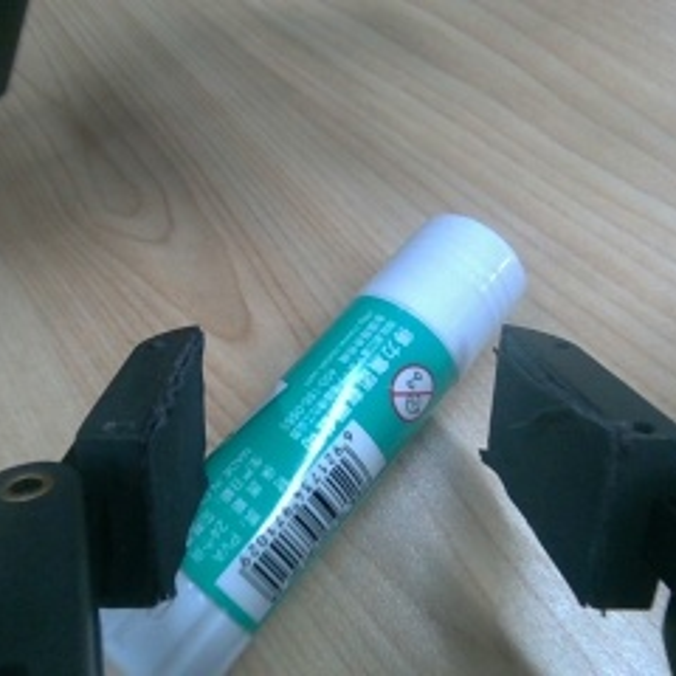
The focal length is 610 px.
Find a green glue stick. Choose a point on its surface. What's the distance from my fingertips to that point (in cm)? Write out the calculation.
Where the fingertips would meet: pixel (345, 373), depth ≈ 11.2 cm
Green glue stick: pixel (297, 466), depth ≈ 9.7 cm
Ahead = object depth − fingertip depth = 9.7 − 11.2 = -1.5 cm
Right of the fingertips ≈ -0.9 cm
Down from the fingertips ≈ 1.4 cm
Total distance = √(ahead² + right² + down²) = √((-1.5)² + (-0.9)² + 1.4²) = 2.2 cm
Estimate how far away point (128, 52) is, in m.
0.199
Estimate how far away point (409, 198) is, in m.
0.155
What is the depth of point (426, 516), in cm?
11.3
